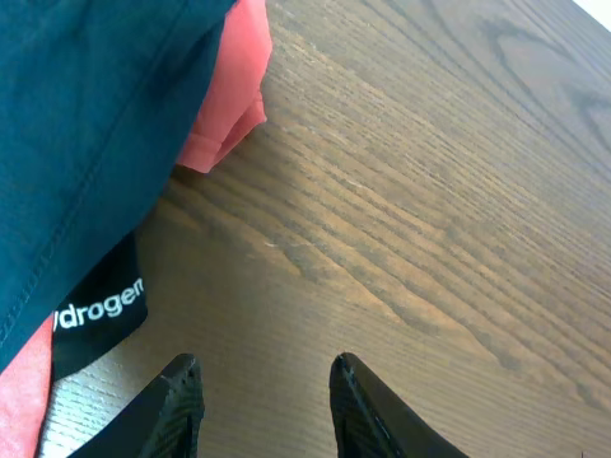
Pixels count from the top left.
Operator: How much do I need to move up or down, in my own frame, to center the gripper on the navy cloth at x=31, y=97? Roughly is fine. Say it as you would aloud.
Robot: Up two inches.
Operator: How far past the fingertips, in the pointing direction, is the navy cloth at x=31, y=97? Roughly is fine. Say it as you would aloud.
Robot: Four inches.
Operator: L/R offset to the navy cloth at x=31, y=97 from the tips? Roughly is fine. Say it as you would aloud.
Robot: Left four inches.
